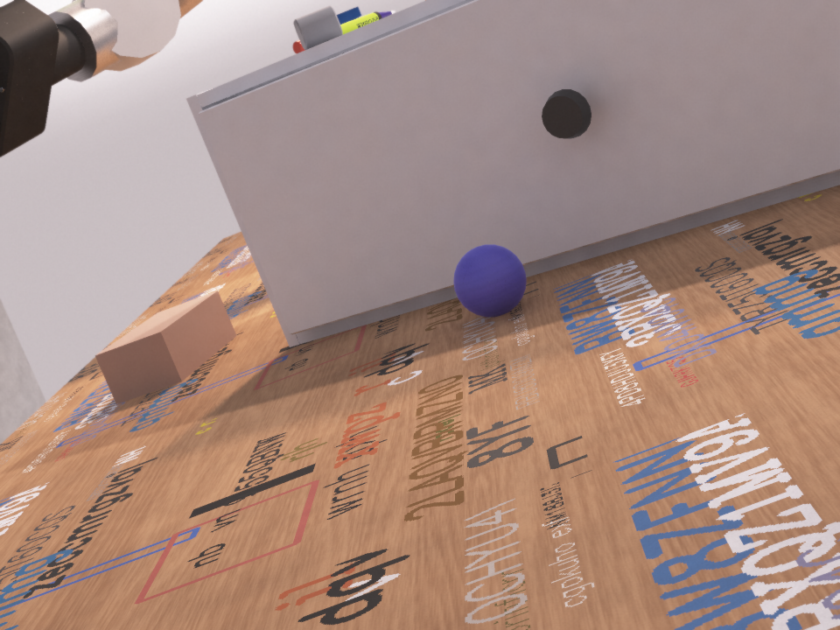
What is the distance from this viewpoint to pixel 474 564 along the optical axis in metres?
0.499

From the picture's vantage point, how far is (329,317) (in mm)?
1025

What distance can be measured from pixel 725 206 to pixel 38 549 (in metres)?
0.415

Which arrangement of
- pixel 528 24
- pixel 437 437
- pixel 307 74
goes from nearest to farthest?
pixel 437 437 < pixel 528 24 < pixel 307 74

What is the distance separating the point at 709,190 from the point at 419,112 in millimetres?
179

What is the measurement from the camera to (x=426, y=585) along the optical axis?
49.7cm

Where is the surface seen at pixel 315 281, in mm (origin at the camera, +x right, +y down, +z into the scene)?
(-67, -21, 1020)

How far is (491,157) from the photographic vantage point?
93.9 cm

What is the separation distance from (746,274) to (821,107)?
0.149m

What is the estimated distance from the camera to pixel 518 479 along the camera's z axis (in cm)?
56.9

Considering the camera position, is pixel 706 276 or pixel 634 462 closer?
pixel 634 462

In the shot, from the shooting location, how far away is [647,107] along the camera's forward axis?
88.7cm

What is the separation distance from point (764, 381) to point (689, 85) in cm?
34.0

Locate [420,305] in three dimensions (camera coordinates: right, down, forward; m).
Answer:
(0.000, -0.006, 1.007)

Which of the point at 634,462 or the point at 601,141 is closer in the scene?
the point at 634,462

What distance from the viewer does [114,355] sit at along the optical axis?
43.45 inches

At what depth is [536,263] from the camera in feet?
3.155
